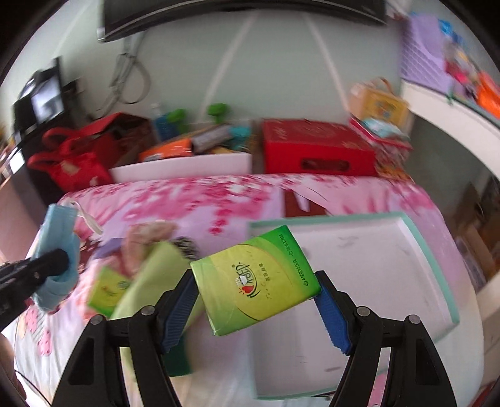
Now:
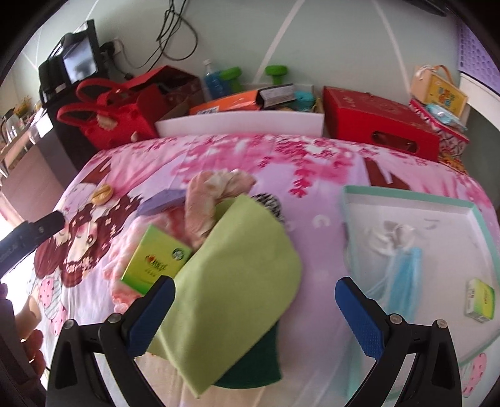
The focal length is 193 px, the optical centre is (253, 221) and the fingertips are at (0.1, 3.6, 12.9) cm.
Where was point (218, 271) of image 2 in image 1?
[145, 297]
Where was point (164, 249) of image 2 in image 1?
[113, 282]
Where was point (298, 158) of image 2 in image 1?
[221, 199]
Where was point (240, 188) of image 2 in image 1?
[163, 235]
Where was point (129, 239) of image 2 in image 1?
[92, 275]
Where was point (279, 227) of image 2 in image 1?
[186, 264]
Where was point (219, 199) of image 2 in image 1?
[148, 244]
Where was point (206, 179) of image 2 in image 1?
[138, 230]
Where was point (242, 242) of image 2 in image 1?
[158, 276]
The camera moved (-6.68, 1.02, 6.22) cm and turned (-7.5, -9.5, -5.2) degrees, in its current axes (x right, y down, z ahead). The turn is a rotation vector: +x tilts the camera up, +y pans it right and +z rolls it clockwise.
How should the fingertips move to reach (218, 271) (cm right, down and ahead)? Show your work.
Same point in image 1: (145, 297)
Lens distortion: too large to triangulate
Depth ≈ 13.3 cm
Right of the camera ≈ -2.5 cm
Down from the camera ≈ 3.6 cm
Offset = (right, down, depth) − fingertips = (-2.5, 3.6, 13.3) − (0.1, 3.6, 12.9) = (-2.6, 0.0, 0.4) cm
Between the fingers? maybe
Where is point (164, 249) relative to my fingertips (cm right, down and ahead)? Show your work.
Same point in image 1: (113, 282)
Lens distortion: too large to triangulate
Depth ≈ 15.7 cm
Right of the camera ≈ -7.9 cm
Down from the camera ≈ 2.5 cm
Offset = (right, down, depth) − fingertips = (-7.9, 2.5, 15.7) − (0.1, 3.6, 12.9) = (-8.0, -1.1, 2.8) cm
Between the fingers? no
